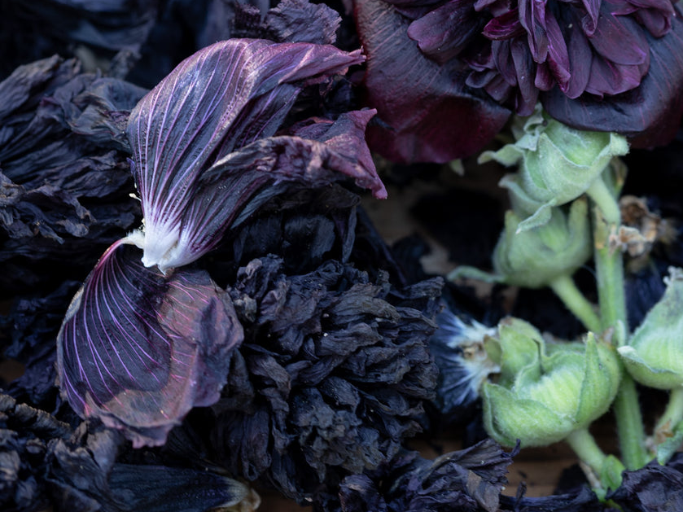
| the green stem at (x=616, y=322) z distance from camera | 26.6 cm |
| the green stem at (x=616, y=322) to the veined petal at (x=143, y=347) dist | 8.5 cm |
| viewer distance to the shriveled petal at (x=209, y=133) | 24.1 cm |
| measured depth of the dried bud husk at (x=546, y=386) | 25.7 cm |
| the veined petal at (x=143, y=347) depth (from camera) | 23.9 cm |
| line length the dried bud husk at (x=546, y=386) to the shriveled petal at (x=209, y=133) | 7.4 cm |
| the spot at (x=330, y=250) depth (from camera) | 25.2 cm |
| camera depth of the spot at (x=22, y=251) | 25.3 cm |
